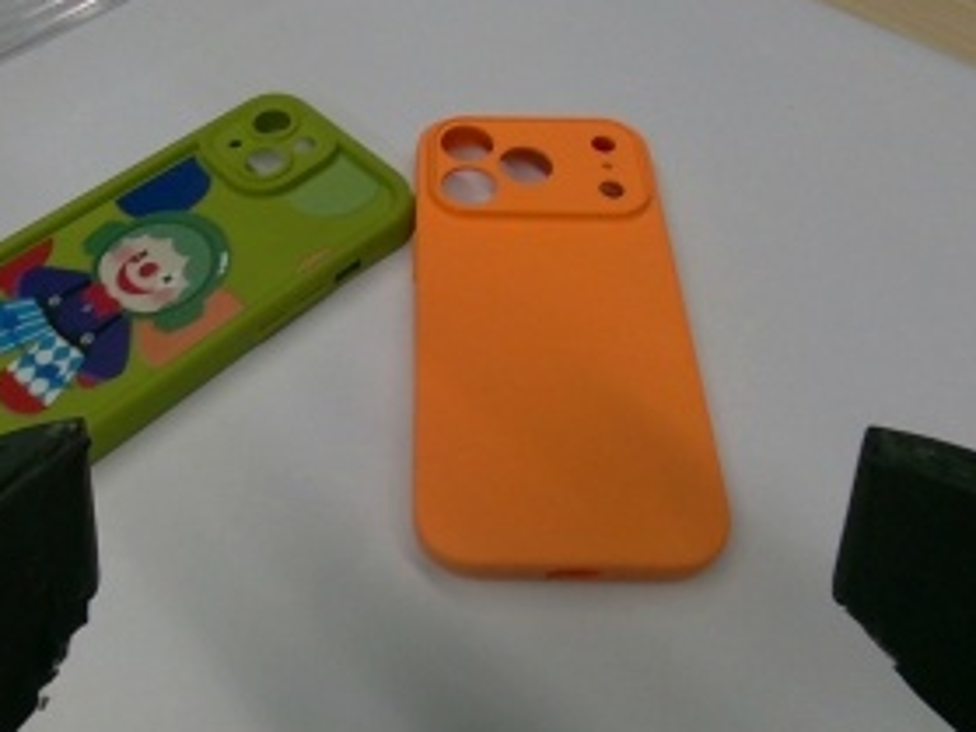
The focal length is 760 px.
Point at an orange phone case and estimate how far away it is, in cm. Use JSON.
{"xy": [564, 453], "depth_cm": 18.6}
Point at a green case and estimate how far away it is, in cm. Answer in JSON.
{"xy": [113, 306], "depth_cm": 21.3}
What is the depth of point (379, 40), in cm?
29.3
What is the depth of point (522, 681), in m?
0.168
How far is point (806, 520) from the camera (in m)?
0.186
